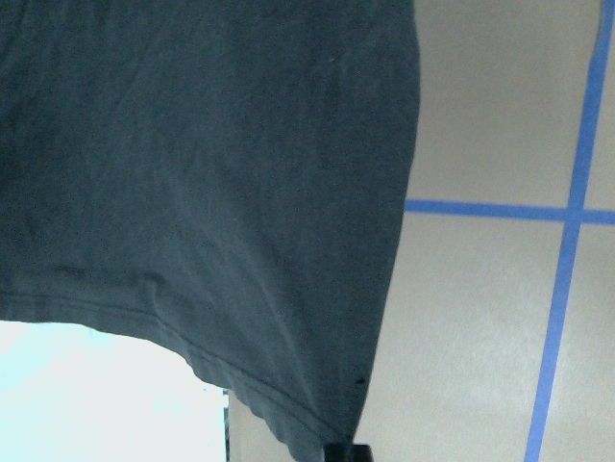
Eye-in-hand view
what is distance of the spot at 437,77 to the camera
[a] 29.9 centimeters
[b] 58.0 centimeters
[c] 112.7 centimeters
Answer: [a] 29.9 centimeters
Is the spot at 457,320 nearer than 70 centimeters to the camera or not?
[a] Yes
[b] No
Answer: [a] Yes
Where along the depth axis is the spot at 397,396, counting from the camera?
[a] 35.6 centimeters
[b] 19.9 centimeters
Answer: [a] 35.6 centimeters
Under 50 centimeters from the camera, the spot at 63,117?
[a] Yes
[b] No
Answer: [a] Yes
